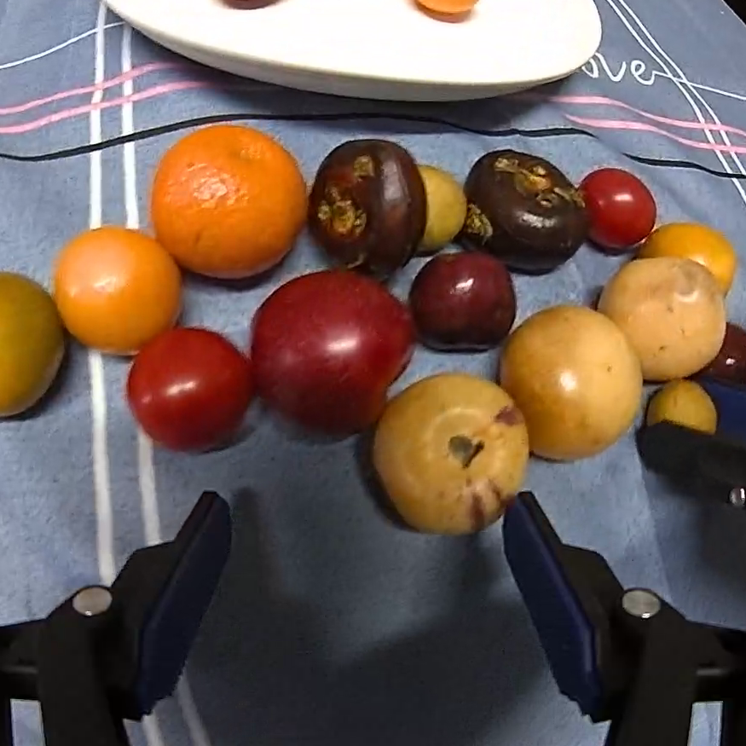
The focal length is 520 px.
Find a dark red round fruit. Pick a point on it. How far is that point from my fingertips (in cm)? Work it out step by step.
Where the fingertips would meet: pixel (363, 499), depth ≈ 13.1 cm
Dark red round fruit: pixel (187, 382), depth ≈ 11.8 cm
Ahead = object depth − fingertip depth = 11.8 − 13.1 = -1.3 cm
Right of the fingertips ≈ -4.1 cm
Down from the fingertips ≈ -3.0 cm
Total distance = √(ahead² + right² + down²) = √((-1.3)² + (-4.1)² + (-3.0)²) = 5.2 cm
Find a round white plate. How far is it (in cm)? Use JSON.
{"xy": [348, 28], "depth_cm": 19.8}
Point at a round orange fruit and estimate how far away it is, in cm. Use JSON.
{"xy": [229, 193], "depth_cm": 12.6}
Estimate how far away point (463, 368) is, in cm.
15.8
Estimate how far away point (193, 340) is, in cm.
12.3
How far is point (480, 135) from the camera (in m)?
0.192
